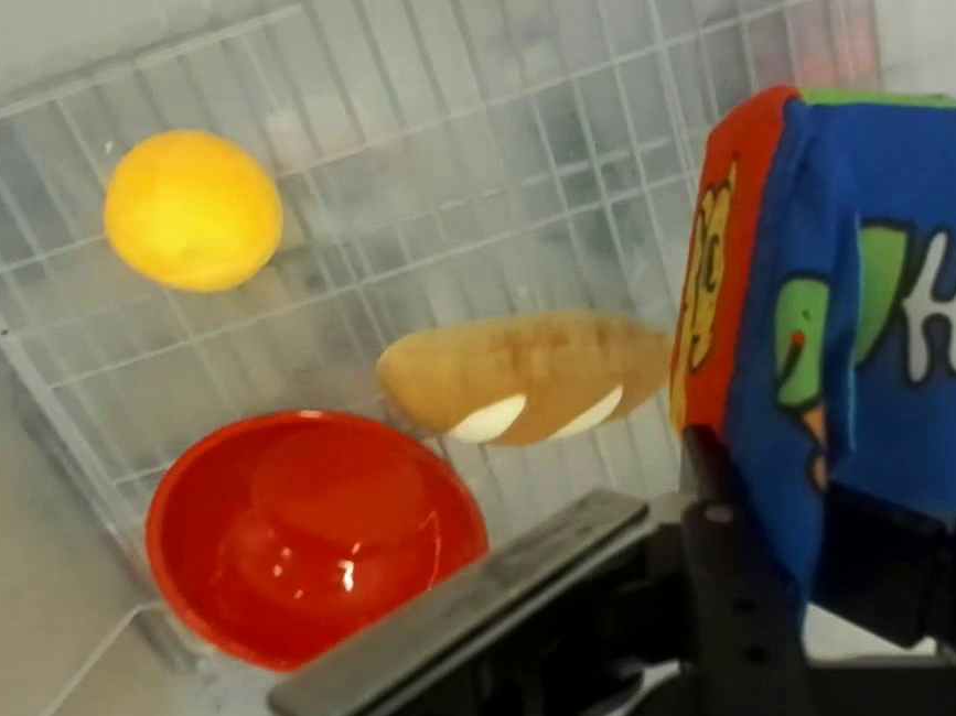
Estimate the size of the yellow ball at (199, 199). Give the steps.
True span ≈ 6.4 cm
Opposite edges: (160, 285), (227, 141)
Span in pixels = √((227 - 160)² + (285 - 141)²) = 159 px
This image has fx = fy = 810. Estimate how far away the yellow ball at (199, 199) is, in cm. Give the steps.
Distance = focal length · true span / span in pixels = 810 · 6.4 / 159 = 32.6 cm
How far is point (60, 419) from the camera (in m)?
0.402
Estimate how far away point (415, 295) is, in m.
0.395
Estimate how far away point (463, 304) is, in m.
0.400
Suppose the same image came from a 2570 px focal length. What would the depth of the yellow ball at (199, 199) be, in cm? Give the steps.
Distance = focal length · true span / span in pixels = 2570 · 6.4 / 159 = 103.4 cm
